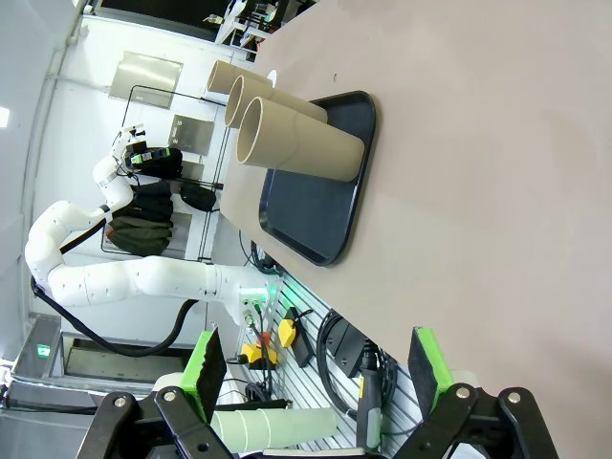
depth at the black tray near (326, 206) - 1.8 feet.
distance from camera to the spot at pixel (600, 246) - 0.6 feet.
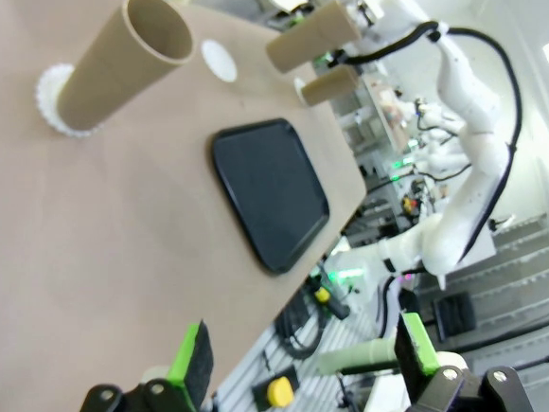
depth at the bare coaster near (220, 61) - 2.1 feet.
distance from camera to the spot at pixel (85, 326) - 0.9 feet.
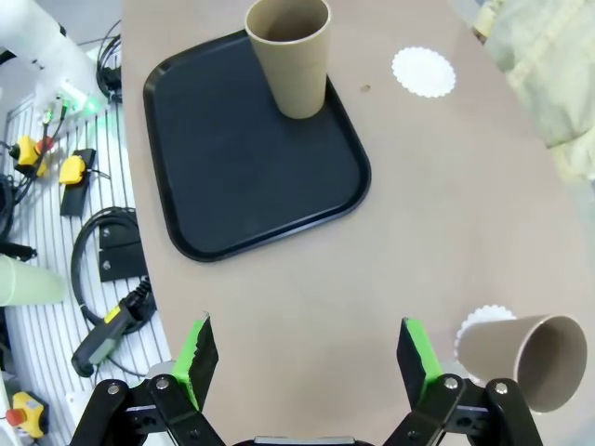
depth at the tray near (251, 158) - 1.4 feet.
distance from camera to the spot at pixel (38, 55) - 1.5 feet.
